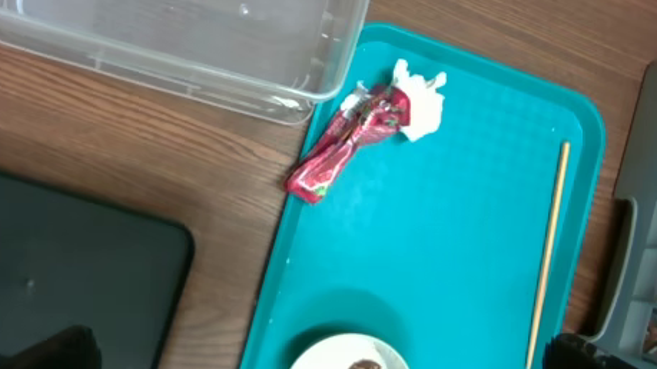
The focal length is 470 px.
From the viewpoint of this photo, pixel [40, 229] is 40.8 centimeters away.
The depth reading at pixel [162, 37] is 43.6 centimeters.
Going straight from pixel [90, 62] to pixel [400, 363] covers 39.7 centimeters.
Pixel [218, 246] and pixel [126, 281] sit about 8.7 centimeters from each other.
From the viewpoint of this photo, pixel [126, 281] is 41.8 centimeters away.
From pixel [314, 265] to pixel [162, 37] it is 26.0 centimeters.
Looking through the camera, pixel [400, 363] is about 43.0 centimeters away.
